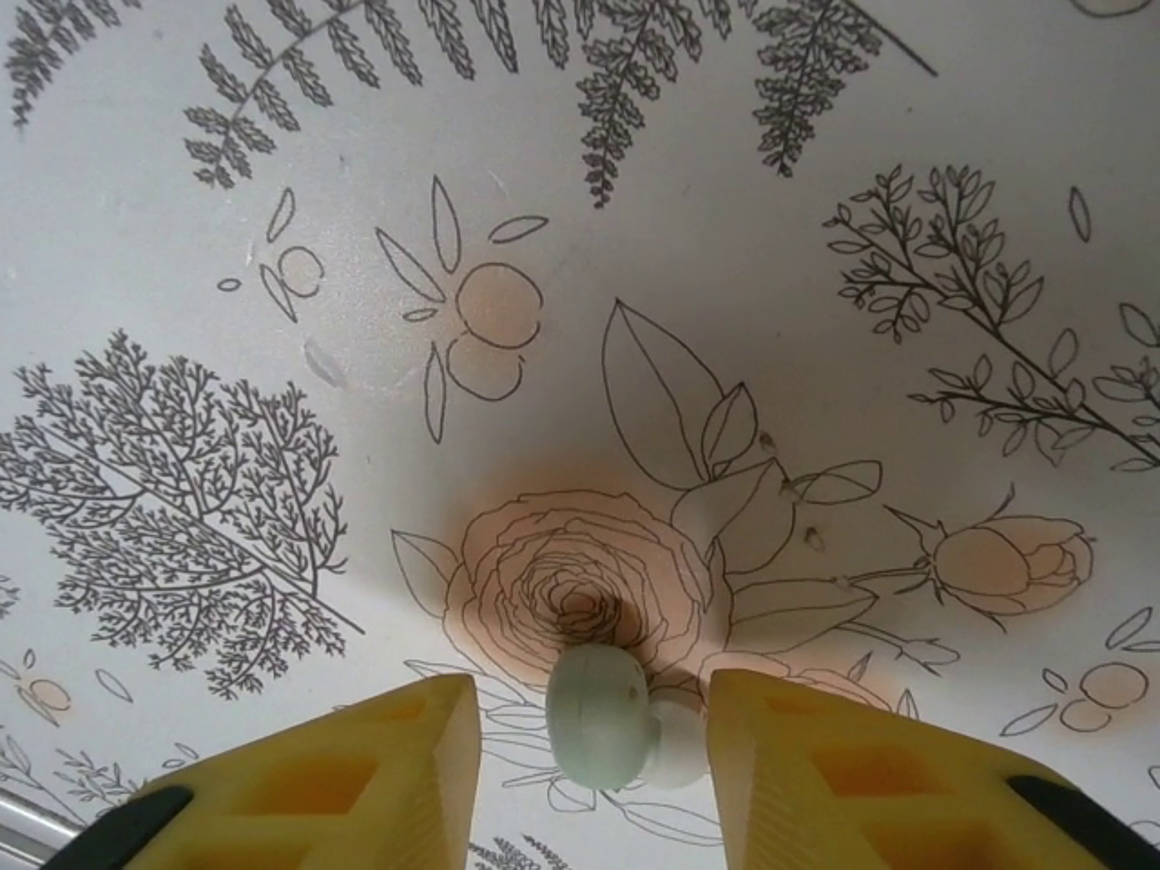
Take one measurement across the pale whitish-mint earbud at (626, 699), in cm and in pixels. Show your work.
Real span ≈ 1.9 cm
Edges: (626, 653), (626, 785)
Apparent span = 785 - 653 = 132 px
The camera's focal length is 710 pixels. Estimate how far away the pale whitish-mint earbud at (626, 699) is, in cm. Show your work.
Distance = focal length · real span / apparent span = 710 · 1.9 / 132 = 10.2 cm
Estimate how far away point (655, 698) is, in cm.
10.8
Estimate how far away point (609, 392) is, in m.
0.09
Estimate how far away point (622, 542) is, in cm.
9.6
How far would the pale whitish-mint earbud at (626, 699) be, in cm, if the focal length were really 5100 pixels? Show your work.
Distance = focal length · real span / apparent span = 5100 · 1.9 / 132 = 73.4 cm
